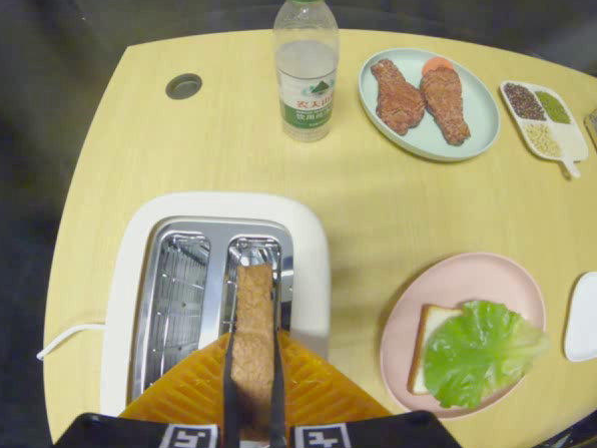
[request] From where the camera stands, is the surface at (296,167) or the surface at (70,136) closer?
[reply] The surface at (296,167) is nearer the lens.
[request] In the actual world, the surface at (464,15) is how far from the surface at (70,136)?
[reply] Best guess: 88.2 cm.
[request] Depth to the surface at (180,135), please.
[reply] Around 40.3 cm.
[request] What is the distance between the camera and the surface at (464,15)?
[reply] Looks like 49.4 cm.
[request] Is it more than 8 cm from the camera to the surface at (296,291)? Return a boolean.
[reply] True
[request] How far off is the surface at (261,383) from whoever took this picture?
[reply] Around 10.5 cm.
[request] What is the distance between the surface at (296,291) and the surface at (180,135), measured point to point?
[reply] 33.3 cm or so.
